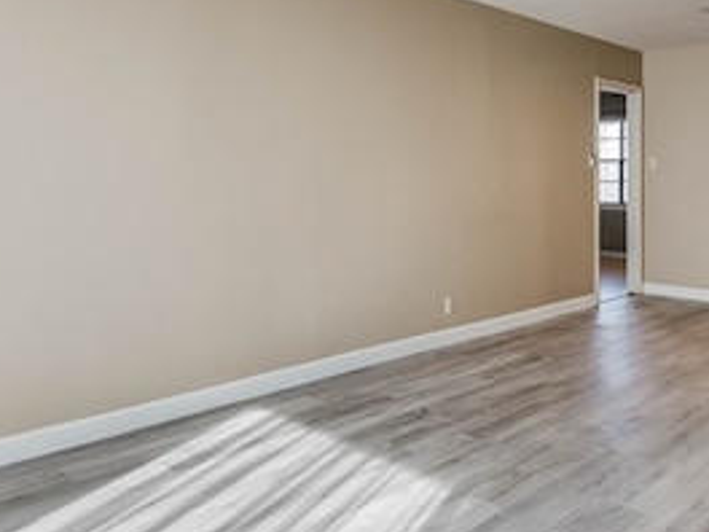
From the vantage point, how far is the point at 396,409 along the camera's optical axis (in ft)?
13.2

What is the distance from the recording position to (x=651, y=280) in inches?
291

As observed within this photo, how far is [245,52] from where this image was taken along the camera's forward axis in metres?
4.04

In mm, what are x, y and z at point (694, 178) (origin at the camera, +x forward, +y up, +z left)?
(6900, 895, -3475)

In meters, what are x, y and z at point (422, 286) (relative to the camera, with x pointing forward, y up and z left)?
(5.17, -0.12, -0.52)

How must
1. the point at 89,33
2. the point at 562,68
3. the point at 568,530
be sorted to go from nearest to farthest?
the point at 568,530 → the point at 89,33 → the point at 562,68

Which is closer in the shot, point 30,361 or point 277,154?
point 30,361

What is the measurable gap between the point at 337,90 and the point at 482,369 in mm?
2040

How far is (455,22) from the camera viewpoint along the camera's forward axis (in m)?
5.19

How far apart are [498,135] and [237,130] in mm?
2404

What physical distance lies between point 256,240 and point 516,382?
1.79m

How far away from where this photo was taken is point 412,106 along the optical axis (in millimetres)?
4956

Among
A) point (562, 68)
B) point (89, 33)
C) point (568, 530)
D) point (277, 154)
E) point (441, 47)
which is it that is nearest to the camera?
point (568, 530)

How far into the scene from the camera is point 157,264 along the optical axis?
12.6 ft

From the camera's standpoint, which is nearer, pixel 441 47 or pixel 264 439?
pixel 264 439

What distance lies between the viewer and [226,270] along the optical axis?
4099 mm

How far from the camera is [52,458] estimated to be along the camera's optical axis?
138 inches

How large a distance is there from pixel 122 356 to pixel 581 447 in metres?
2.27

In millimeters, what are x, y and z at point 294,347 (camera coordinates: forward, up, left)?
(4455, -462, 330)

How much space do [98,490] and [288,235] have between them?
1.72 meters

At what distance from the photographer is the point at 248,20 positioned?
4.03 m

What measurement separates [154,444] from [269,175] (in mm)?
1544

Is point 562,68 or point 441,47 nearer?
point 441,47
